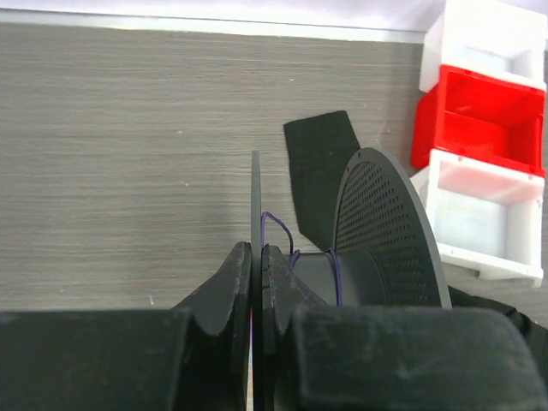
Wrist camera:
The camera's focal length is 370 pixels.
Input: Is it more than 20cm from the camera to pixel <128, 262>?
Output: yes
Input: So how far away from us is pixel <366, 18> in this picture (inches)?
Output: 22.0in
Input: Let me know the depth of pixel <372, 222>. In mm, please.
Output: 204mm
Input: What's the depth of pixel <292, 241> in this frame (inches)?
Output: 18.1in
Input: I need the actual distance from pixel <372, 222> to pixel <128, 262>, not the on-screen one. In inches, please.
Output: 12.7in
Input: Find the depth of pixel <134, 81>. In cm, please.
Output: 49.0cm
